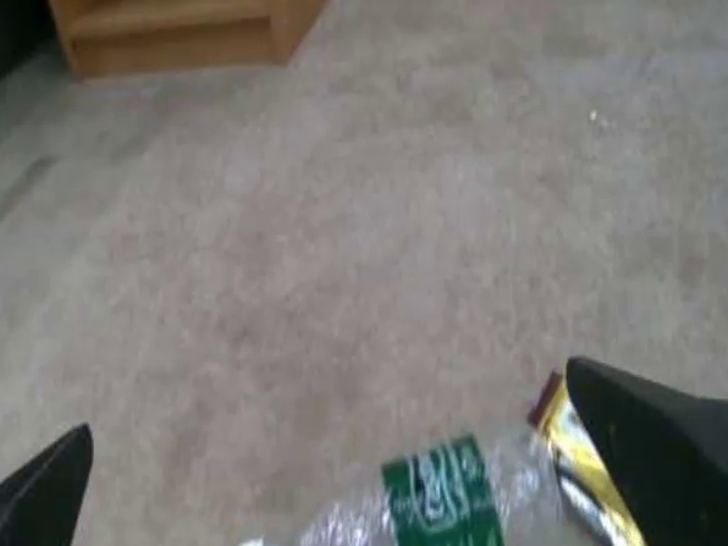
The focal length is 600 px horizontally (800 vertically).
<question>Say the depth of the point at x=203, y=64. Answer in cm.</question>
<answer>90.4 cm</answer>
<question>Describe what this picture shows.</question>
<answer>A blurry view of a beige floor with a clear, shiny plastic item with a green label and a gold wrapper near the dark gripper fingers, and part of a wooden piece of furniture in the background.</answer>
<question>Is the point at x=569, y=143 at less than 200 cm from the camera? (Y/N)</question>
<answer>Y</answer>
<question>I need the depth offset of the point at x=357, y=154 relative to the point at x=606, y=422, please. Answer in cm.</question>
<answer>54.4 cm</answer>
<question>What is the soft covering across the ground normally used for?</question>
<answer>Covering a floor</answer>
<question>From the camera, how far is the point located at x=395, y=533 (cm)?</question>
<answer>31.1 cm</answer>
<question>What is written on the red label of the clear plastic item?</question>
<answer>The label is green, not red, and its white writing is too blurry to read.</answer>
